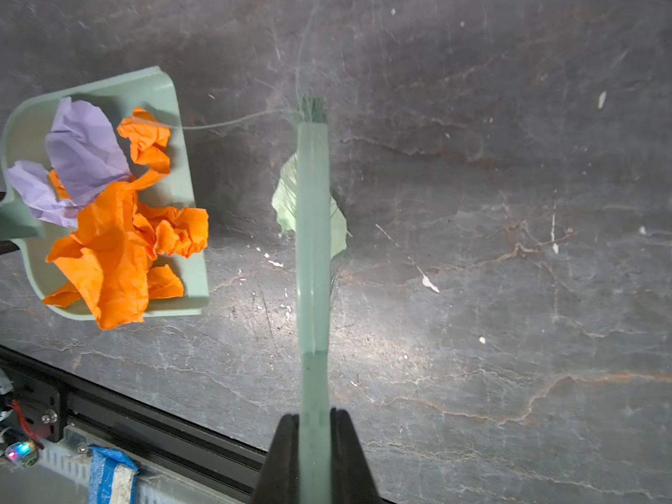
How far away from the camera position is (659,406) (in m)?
0.221

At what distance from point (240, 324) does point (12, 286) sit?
286 millimetres

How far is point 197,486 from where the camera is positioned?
0.297 meters

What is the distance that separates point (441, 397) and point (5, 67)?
49.9 centimetres

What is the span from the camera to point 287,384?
26.8cm

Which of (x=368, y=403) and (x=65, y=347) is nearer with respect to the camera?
(x=368, y=403)

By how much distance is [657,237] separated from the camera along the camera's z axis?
8.18 inches

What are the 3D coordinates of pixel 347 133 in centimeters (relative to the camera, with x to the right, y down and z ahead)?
(0.8, -8.4, 23.0)

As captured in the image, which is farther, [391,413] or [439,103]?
[391,413]

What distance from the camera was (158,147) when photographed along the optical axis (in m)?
0.184

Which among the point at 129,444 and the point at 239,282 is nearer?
the point at 239,282

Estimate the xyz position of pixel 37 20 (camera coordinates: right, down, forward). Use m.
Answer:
(-0.279, -0.203, 0.262)

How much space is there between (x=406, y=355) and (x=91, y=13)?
1.273ft

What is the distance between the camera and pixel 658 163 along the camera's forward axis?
20.3cm

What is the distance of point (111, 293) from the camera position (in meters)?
0.172

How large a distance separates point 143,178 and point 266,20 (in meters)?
0.147

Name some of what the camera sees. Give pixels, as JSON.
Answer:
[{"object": "brush", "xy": [312, 222]}]

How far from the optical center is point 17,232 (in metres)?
0.192
